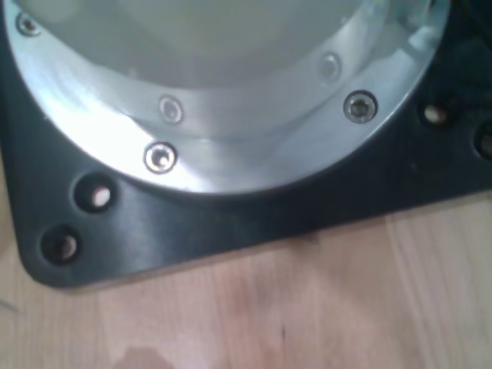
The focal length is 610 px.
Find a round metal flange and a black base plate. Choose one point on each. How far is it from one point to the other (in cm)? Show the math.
Round metal flange: pixel (237, 143), depth ~ 15.9 cm
Black base plate: pixel (415, 163), depth ~ 16.5 cm
Gap in the image plane ~ 4.8 cm
Depth gap = 16.5 - 15.9 = 0.6 cm
Total distance = sqrt(gap in the image plane**2 + depth gap**2) = sqrt(4.8**2 + 0.6**2) = 4.8 cm
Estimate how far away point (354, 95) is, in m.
0.158
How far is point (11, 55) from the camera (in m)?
0.179
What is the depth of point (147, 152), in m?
0.162
